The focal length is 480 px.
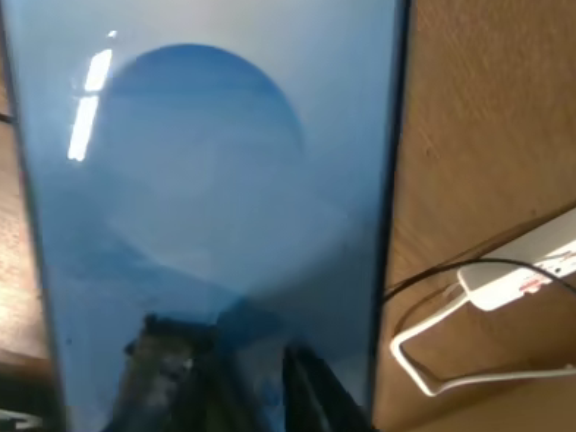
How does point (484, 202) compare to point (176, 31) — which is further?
point (484, 202)

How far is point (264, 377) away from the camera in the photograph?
0.094m

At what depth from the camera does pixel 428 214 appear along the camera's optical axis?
1.157ft

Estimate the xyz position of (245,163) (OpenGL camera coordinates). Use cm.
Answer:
(-0.8, 0.9, -8.4)

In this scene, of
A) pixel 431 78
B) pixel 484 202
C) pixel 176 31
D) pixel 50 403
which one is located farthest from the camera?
pixel 50 403

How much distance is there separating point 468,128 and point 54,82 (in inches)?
10.48

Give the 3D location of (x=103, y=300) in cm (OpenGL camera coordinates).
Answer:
(-3.6, -1.7, -9.1)

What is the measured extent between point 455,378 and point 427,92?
0.483 meters

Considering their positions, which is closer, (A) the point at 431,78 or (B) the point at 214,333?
(B) the point at 214,333

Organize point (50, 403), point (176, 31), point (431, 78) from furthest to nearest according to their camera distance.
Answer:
point (50, 403) > point (431, 78) > point (176, 31)

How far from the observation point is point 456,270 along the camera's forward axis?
16.70 inches

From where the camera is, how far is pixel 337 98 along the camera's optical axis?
0.081 m

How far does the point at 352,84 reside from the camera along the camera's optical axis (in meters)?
0.080

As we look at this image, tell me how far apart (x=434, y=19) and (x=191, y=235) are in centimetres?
19.9

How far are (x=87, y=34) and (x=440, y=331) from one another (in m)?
0.503

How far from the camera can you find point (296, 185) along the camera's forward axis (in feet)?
0.280

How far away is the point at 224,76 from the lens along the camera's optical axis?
7.9 cm

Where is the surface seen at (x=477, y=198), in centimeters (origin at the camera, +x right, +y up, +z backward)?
(13.6, 1.3, -35.3)

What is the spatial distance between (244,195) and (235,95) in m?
0.018

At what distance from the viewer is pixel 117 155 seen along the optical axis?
8.3 centimetres

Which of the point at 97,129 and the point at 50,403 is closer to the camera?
the point at 97,129

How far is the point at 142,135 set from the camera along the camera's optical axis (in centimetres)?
8.2

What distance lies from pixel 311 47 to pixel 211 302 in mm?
50
